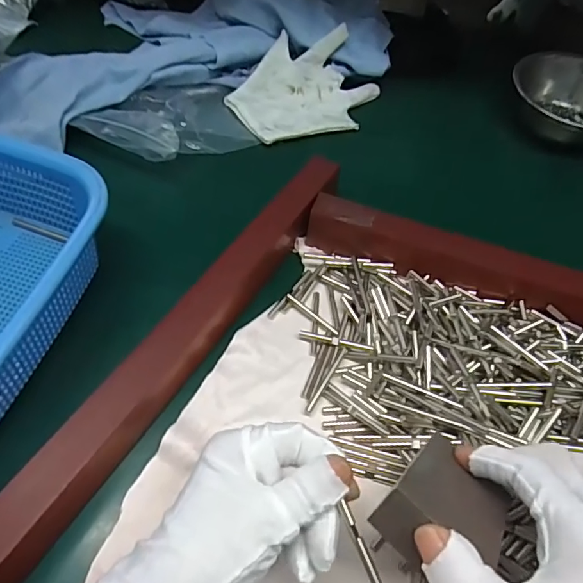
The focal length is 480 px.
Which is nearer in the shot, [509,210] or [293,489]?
[293,489]

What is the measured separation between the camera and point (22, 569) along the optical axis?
0.813 feet

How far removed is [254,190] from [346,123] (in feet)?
0.382

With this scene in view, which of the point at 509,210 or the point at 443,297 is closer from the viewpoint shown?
the point at 443,297

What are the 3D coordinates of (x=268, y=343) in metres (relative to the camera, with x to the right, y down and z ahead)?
(-0.017, 0.038, 0.347)

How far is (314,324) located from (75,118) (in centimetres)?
28.8

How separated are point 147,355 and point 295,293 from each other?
0.407 feet

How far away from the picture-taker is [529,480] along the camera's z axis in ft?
0.708

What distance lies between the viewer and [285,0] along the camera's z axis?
51.2 centimetres

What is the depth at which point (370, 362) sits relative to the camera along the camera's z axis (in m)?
0.337

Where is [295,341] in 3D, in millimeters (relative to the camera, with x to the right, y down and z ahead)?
(3, 37, 350)

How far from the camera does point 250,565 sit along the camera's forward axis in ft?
0.639

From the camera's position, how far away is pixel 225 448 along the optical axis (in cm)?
22.8

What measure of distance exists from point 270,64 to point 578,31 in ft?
1.282

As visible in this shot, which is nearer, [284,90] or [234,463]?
[234,463]

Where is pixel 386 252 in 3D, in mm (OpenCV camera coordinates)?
(75, -31, 378)

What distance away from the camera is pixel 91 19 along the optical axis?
0.656 meters

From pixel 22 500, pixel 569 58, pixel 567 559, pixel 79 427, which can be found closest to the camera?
pixel 567 559

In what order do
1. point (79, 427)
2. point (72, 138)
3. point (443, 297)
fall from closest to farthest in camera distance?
point (79, 427), point (443, 297), point (72, 138)

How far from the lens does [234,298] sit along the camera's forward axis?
1.134 feet

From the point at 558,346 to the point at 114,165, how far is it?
0.400 metres

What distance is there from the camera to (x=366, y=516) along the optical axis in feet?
0.723

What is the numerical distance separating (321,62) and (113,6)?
0.896 ft
